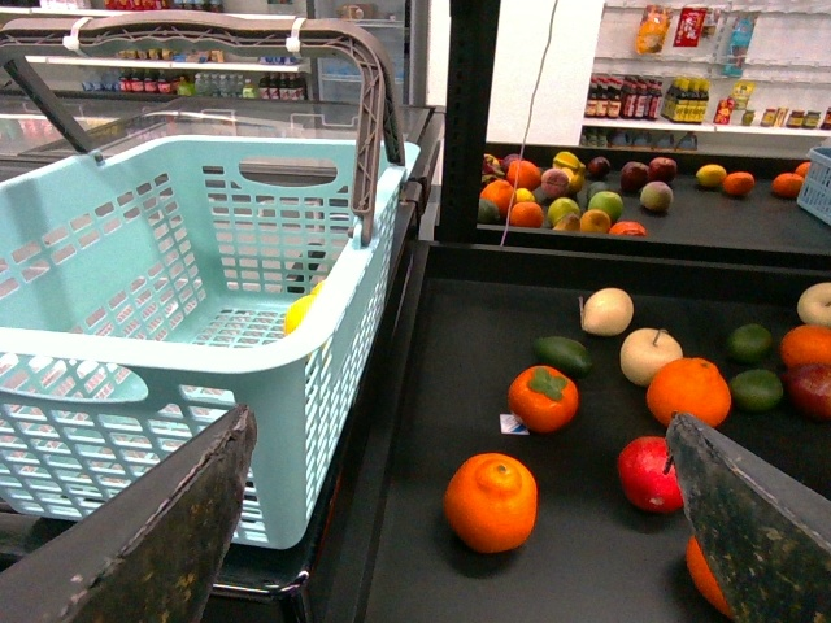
Is the width of the orange @ (491,492) above 0.15 meters?

No

The yellow fruit @ (710,175) and the orange @ (491,492): which of them is farther from the lens? Reply in plain English.

The yellow fruit is more distant.

How much distance separates the camera from the teal basket @ (814,194), in metres? Reply in plain English.

The camera is 1.39 meters from the teal basket @ (814,194).

If you stretched a string from the yellow fruit @ (710,175) straight to the teal basket @ (814,194), how long would it be, in metres? Reply in plain English.

Around 0.26 meters.

